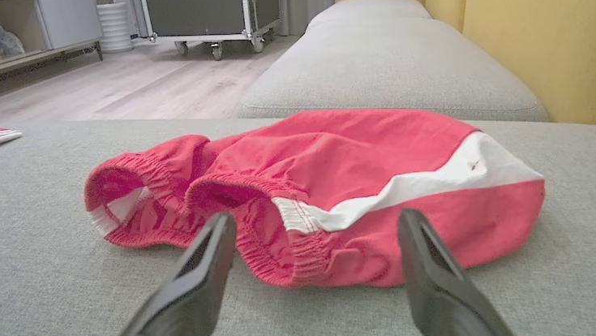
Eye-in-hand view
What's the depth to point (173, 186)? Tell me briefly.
About 10.0in.
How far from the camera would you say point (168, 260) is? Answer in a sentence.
Point (168, 260) sits about 10.2in away.
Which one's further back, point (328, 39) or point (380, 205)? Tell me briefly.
point (328, 39)
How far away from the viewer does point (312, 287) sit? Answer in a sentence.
It's about 9.1in away.
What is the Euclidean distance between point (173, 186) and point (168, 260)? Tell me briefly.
Roughly 1.9in in a straight line.
